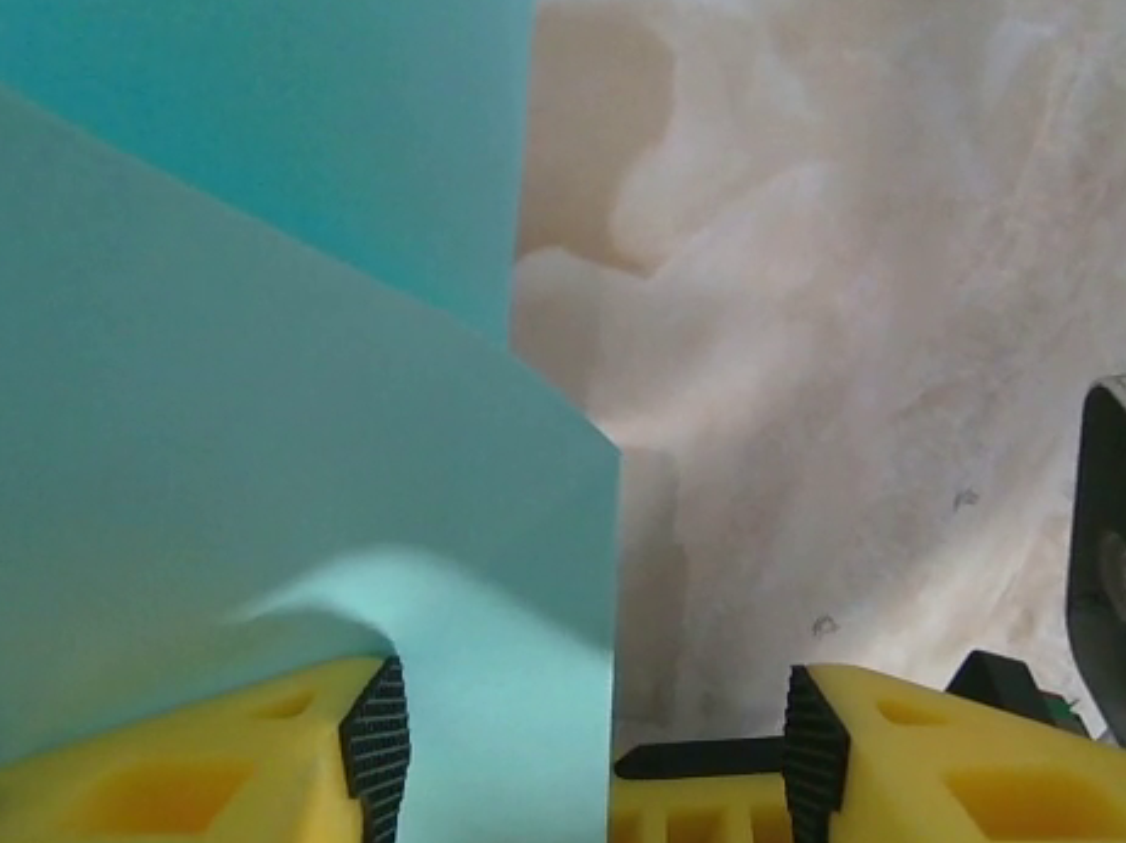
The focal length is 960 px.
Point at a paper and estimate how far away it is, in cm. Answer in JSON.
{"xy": [157, 459], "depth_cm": 7.1}
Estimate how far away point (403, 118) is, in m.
0.077
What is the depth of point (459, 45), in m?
0.079
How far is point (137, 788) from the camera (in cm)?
7.1
